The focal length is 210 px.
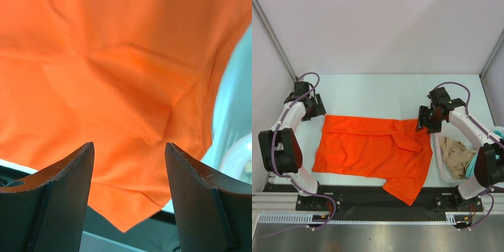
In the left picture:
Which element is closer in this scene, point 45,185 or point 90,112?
point 45,185

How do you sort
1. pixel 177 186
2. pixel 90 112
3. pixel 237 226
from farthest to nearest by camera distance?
1. pixel 90 112
2. pixel 177 186
3. pixel 237 226

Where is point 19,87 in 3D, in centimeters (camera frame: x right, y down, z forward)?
(-17.2, -6.2, 32.6)

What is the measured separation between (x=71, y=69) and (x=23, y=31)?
8.4cm

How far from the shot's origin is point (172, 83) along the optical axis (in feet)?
0.798

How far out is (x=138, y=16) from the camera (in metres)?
0.223

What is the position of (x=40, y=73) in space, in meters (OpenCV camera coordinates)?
(-0.126, -0.077, 0.300)

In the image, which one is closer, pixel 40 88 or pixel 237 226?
pixel 237 226

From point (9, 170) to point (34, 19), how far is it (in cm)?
33.8

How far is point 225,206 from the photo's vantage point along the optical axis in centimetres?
6.6

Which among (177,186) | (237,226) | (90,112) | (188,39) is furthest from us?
(90,112)

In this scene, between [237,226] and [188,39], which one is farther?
[188,39]

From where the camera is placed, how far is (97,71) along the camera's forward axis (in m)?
0.268

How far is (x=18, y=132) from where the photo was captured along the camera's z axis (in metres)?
0.371

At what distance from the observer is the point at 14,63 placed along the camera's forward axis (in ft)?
1.011

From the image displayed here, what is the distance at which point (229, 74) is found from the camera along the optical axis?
23.1 centimetres

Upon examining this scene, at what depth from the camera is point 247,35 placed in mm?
208

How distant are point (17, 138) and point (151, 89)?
27.0 cm

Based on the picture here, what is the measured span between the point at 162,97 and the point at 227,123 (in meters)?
0.090

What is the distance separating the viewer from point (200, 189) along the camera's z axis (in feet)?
0.278

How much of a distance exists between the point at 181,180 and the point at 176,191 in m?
0.014

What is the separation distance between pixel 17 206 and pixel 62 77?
0.249 meters

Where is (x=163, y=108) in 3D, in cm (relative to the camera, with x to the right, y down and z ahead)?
(4.6, -2.2, 26.2)
